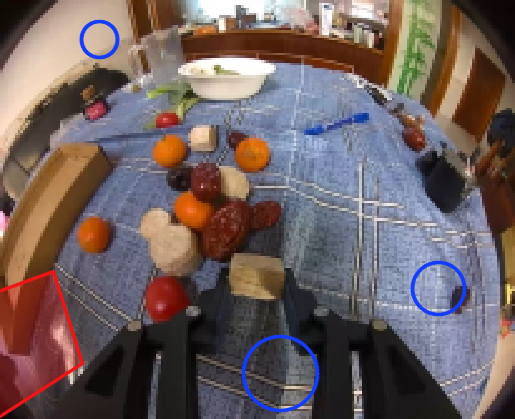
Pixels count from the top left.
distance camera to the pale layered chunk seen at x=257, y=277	4.1 in.
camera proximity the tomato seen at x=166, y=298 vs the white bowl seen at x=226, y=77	The tomato.
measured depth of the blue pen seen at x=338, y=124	8.4 in.
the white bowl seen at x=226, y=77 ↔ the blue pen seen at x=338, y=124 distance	6.2 in.
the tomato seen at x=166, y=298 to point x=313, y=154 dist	7.1 in.
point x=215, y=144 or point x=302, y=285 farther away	Point x=215, y=144.
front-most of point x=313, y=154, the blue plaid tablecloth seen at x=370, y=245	The blue plaid tablecloth seen at x=370, y=245.
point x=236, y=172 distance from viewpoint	5.8 in.
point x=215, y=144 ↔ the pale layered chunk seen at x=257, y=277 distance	5.9 in.
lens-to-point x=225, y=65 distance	10.7 in.
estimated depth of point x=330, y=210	6.0 in.
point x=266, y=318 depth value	4.5 in.
